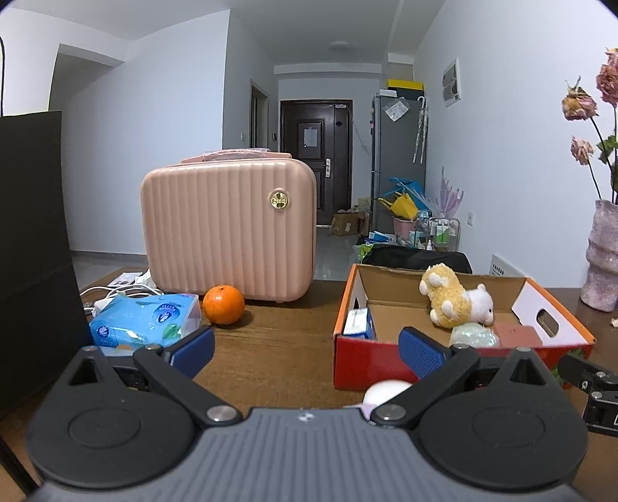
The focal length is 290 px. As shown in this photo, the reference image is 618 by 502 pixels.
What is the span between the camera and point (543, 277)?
879 millimetres

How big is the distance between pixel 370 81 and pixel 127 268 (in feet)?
15.08

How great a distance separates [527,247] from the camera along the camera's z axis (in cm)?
101.7

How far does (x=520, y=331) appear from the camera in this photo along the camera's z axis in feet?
1.02

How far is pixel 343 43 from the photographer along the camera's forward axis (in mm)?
2964

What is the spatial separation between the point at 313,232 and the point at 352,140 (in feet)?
14.24

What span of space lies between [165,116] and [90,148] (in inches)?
48.15

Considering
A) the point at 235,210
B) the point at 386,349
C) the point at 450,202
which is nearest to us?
the point at 386,349

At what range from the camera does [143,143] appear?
2506 mm

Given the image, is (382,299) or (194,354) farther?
(382,299)

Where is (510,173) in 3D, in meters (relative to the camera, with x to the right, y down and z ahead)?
(1.015, -0.426, 1.136)

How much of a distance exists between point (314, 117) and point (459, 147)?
3.07 meters

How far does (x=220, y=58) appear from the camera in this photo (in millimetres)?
2189

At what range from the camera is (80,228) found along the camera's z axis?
115.14 inches

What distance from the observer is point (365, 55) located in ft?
10.81

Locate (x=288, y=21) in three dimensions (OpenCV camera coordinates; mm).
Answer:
(-212, -2606, 2371)

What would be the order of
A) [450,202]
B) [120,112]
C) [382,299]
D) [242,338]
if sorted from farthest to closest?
[120,112] → [450,202] → [382,299] → [242,338]

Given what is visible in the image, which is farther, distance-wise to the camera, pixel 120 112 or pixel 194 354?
pixel 120 112

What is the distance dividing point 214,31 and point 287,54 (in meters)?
1.62

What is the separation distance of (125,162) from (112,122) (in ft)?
1.84

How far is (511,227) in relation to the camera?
115.8cm

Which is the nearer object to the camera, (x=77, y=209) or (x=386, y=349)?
(x=386, y=349)

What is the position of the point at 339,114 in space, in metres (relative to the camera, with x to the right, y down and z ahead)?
(0.516, -2.311, 4.231)
